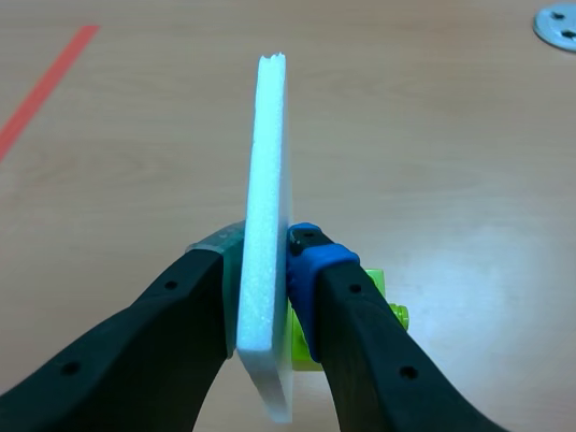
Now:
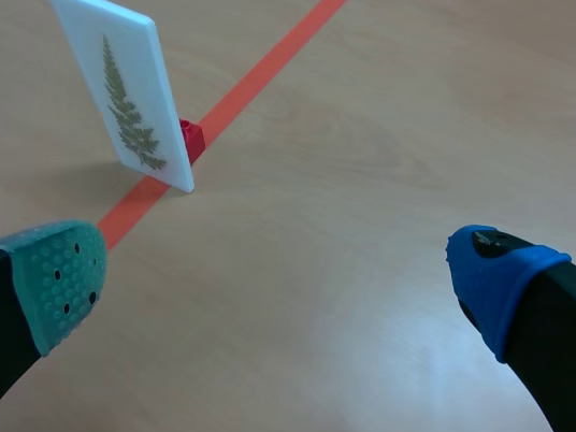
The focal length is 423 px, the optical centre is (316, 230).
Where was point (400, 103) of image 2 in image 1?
[141, 117]
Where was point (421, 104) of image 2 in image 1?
[161, 111]
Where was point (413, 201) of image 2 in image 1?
[159, 193]
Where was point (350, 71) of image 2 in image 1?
[94, 104]
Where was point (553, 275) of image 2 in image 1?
on the gripper
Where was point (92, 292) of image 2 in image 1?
on the gripper
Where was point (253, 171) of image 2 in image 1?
[8, 220]
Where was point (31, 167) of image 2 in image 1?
out of view
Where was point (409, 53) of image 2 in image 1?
[147, 72]
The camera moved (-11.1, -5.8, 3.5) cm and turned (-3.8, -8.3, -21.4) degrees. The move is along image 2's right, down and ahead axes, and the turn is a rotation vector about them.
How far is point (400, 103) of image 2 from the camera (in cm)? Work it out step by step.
Same point in image 1: (141, 117)
Lens distortion: small
Without the rotation = (141, 117) rotated by (3.8, 8.3, 21.4) degrees = (261, 48)
Shift in x = 261 − 400 = -139 px
Pixels from centre = 261 − 316 = -55 px
Depth = (focal length × move right − pixels from centre × move ahead) / shift = (423 × (-11.1) − (-55) × 3.5) / (-139) = (-4695.3 − (-192.5)) / (-139) = -4502.8 / (-139) = 32.4 cm
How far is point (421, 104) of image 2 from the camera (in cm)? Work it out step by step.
Same point in image 1: (161, 111)
Lens distortion: small
Without the rotation = (161, 111) rotated by (3.8, 8.3, 21.4) degrees = (281, 48)
Shift in x = 281 − 421 = -140 px
Pixels from centre = 281 − 316 = -35 px
Depth = (focal length × move right − pixels from centre × move ahead) / shift = (423 × (-11.1) − (-35) × 3.5) / (-140) = (-4695.3 − (-122.5)) / (-140) = -4572.8 / (-140) = 32.7 cm
